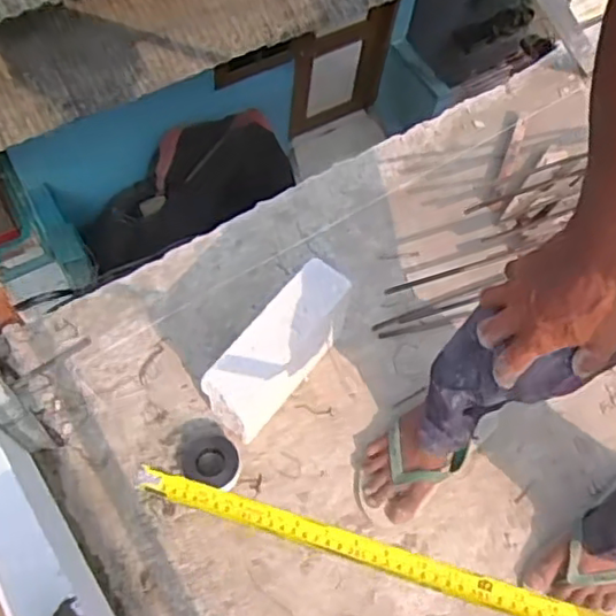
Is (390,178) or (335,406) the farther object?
(390,178)

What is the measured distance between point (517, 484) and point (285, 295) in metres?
0.47

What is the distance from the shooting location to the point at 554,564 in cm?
103.5

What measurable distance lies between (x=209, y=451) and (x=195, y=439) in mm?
28

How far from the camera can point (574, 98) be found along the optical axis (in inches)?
56.33

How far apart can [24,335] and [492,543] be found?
2.656 ft

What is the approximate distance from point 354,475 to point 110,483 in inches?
14.74

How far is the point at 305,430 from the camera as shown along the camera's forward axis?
112.6 centimetres

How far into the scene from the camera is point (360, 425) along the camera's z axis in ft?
3.71

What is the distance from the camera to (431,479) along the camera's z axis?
107.0cm

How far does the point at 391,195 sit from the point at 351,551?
853 mm

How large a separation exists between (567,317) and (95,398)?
0.79m

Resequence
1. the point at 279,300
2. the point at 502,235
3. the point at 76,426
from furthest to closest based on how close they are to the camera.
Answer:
the point at 502,235, the point at 76,426, the point at 279,300

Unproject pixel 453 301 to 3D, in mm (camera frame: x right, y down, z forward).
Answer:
(247, -11, 1217)

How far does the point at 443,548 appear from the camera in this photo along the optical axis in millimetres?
1053

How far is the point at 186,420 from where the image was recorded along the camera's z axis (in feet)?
3.67

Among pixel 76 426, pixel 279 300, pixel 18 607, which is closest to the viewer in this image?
pixel 18 607

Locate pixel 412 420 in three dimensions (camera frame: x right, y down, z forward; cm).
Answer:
(16.3, 17.6, 112.7)

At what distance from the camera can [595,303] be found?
0.57 meters

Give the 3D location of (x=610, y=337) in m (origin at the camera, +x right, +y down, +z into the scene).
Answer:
(0.250, 0.024, 0.595)

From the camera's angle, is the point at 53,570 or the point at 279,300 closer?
the point at 53,570

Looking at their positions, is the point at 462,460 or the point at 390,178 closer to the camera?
the point at 462,460

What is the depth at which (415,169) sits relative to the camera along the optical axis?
1.37 meters
